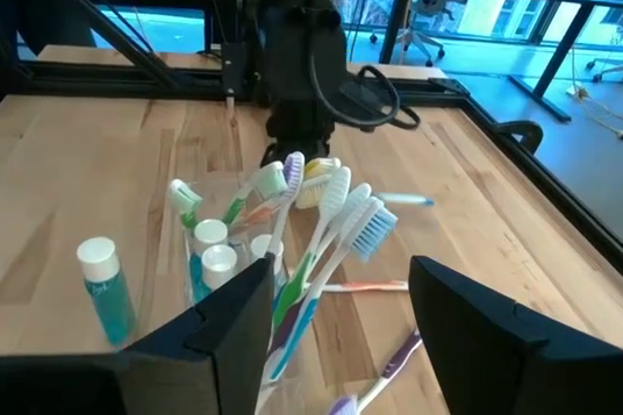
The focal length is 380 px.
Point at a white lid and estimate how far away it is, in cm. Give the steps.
Location: (97, 250)
Edge pixels: (93, 239), (103, 281)
Size in pixels = √((103 - 93)² + (281 - 239)²) = 43 px
True size ≈ 2.8 cm
Distance from the camera = focal length · true size / size in pixels = 380 · 2.8 / 43 = 24.7 cm
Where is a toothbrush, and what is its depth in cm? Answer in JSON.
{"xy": [336, 190], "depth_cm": 20.6}
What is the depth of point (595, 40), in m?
3.552
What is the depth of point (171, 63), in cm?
63.5
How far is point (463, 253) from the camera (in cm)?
40.8
